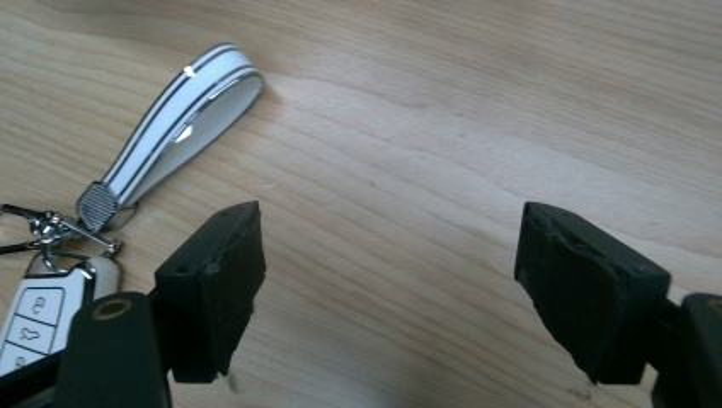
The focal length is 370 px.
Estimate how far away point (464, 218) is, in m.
0.131
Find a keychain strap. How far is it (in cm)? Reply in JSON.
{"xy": [212, 92], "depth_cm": 12.7}
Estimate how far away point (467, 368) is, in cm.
12.7
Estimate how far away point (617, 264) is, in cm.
6.4
